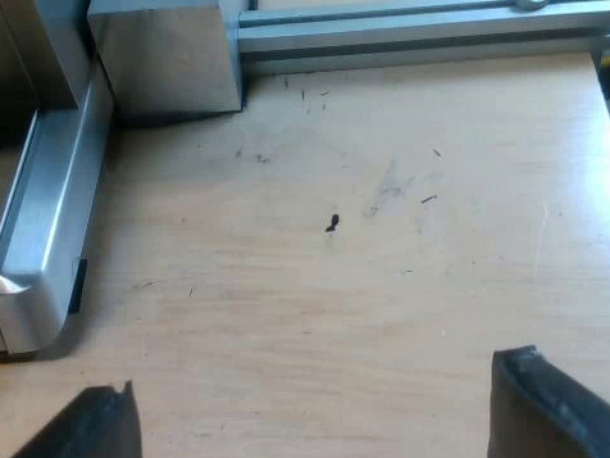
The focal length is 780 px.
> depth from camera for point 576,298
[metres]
0.387 metres
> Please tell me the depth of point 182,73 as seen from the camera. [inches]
18.6 inches
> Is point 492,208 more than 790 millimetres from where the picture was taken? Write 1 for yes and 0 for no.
0
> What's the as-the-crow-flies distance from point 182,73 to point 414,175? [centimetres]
15.2 centimetres
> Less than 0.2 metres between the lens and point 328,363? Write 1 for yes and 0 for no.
0
